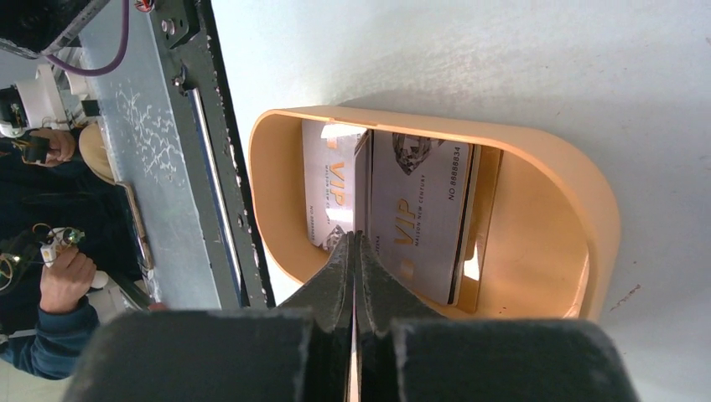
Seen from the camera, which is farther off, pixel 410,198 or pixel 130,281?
That would be pixel 130,281.
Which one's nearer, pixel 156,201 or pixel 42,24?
Pixel 42,24 is in front.
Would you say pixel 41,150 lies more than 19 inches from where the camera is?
yes
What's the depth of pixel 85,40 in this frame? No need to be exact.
Approximately 25 inches.
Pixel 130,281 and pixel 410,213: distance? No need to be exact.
It's about 39 inches.
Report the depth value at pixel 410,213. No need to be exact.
Close to 7 inches.
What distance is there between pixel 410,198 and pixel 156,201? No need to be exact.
Around 19 inches, point to point.
